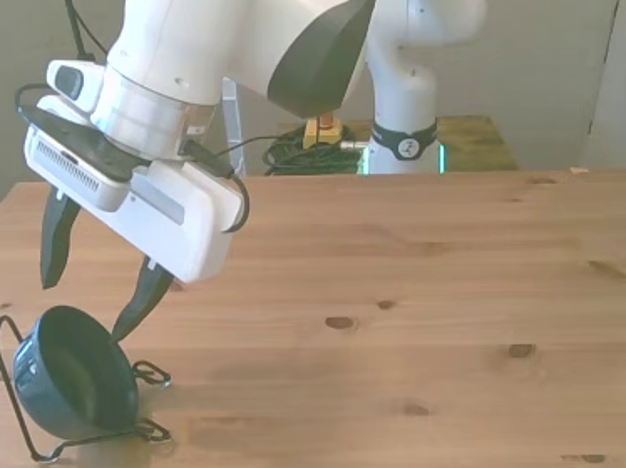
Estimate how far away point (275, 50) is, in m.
0.511
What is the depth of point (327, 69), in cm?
51.0
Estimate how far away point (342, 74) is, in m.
0.518
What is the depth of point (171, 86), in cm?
45.5
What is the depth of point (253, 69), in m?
0.524
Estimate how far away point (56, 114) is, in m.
0.524
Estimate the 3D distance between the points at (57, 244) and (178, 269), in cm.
13.9
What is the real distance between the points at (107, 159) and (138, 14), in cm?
12.2
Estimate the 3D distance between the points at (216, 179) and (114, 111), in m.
0.086
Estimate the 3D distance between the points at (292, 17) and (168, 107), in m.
0.126
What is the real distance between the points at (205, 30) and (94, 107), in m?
0.103
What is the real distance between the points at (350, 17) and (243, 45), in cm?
8.8
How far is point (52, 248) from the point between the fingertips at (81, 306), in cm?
5.6
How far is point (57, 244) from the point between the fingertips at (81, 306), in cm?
5.7
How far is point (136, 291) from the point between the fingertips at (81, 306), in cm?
7.9
